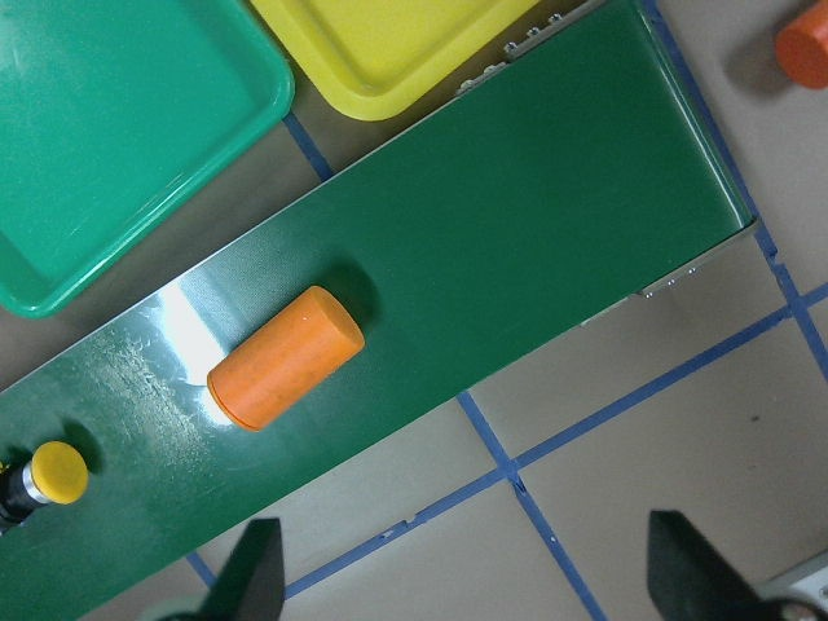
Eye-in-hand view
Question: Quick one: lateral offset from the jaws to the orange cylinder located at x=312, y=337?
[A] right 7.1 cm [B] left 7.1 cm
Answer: [B]

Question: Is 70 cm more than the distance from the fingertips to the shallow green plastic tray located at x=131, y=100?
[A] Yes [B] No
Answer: [A]

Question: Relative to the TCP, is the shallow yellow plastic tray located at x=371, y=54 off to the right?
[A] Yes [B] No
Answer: [B]

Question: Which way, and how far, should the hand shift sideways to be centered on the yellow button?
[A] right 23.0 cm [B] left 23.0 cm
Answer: [B]

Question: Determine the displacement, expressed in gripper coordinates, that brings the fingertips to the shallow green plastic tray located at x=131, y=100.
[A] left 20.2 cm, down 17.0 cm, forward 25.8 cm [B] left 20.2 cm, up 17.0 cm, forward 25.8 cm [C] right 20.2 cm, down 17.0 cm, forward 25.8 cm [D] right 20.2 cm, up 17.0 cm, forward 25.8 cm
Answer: [B]

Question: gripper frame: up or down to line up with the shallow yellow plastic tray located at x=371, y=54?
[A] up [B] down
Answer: [A]

